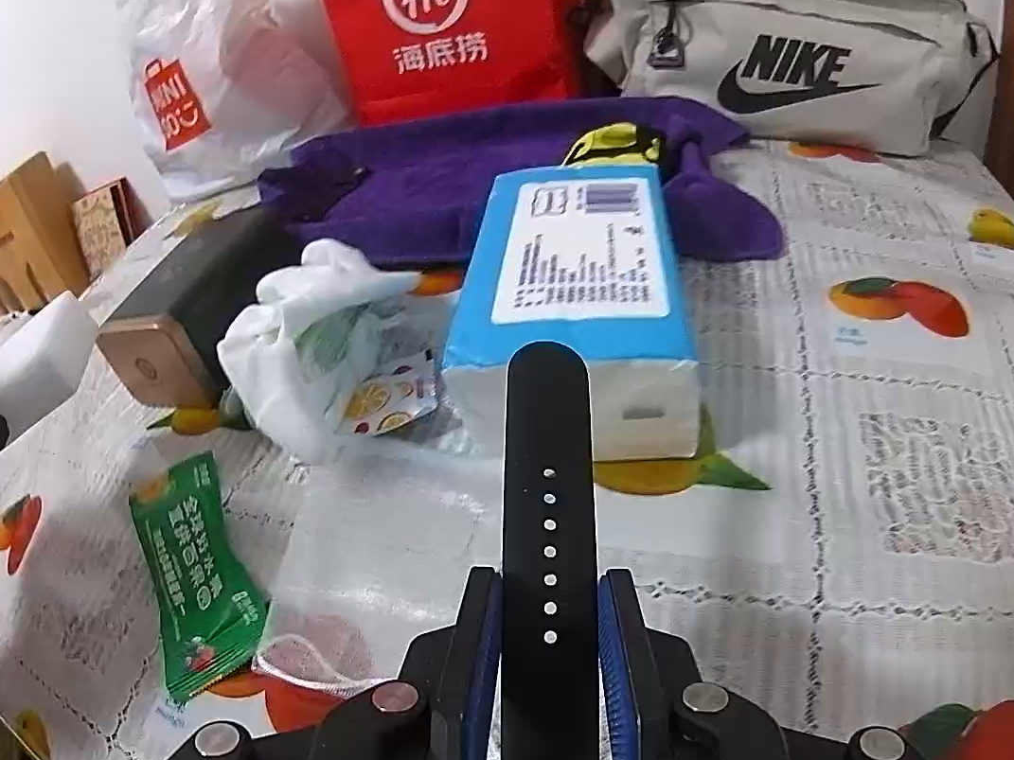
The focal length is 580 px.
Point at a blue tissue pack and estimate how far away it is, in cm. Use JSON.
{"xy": [586, 287], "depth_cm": 21.4}
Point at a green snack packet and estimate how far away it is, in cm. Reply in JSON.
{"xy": [198, 571], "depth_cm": 21.2}
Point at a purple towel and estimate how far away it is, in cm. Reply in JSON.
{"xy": [428, 172], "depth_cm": 45.2}
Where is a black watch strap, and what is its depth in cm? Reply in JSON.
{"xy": [548, 552], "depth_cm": 12.2}
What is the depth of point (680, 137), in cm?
35.0
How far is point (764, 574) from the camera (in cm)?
18.8
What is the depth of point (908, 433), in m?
0.218
